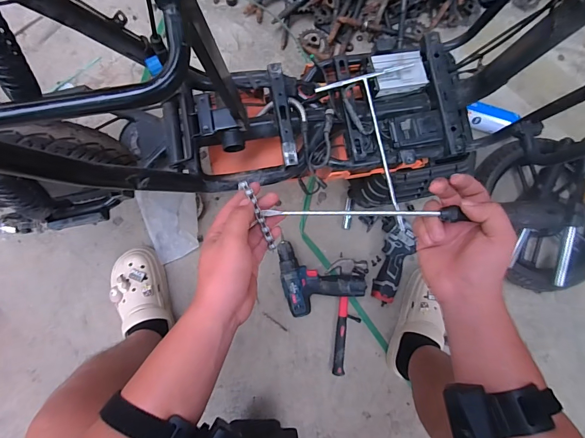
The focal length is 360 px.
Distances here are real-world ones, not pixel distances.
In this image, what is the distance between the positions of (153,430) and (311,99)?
0.56 m

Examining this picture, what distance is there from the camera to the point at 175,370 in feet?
1.02

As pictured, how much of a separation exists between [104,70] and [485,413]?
1082 mm

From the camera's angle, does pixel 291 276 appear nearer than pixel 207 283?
No

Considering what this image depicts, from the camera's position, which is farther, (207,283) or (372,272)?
(372,272)

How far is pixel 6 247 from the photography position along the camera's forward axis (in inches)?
34.24

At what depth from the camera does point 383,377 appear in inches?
35.95

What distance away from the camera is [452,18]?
1.02 metres

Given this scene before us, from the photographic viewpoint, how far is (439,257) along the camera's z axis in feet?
1.27

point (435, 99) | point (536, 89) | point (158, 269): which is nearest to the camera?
point (435, 99)

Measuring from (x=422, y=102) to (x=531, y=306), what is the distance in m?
0.70

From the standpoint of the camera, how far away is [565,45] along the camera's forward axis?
112.2cm

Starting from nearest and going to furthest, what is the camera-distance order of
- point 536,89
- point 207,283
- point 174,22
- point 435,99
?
point 174,22
point 207,283
point 435,99
point 536,89

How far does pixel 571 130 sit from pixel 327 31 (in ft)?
2.46

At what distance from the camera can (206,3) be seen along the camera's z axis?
1006mm

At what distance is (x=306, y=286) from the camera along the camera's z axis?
0.86 meters

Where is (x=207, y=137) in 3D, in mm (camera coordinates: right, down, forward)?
(-151, -145, 630)

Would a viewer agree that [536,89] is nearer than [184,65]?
No

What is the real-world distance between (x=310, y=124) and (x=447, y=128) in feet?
0.82

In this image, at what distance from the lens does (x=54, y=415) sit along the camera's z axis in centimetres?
34.1

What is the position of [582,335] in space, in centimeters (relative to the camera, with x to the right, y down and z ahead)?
(83.4, 33.4, 102.1)

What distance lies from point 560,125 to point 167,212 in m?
1.13

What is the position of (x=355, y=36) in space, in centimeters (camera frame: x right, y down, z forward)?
(17.8, -51.6, 100.2)
